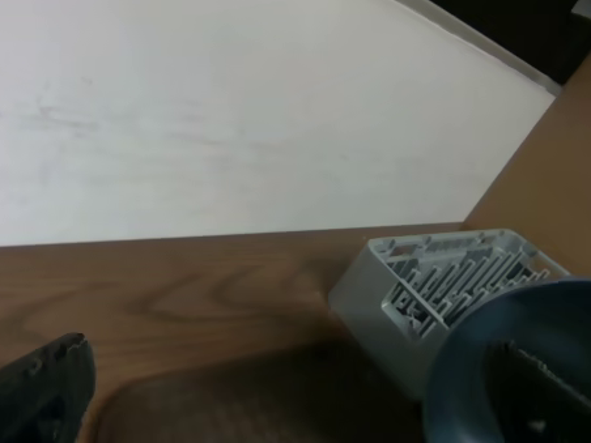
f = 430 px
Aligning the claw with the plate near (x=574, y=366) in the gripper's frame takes 8.1 inches right and 6.4 inches down.
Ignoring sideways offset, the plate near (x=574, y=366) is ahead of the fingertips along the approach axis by 5.9 inches.
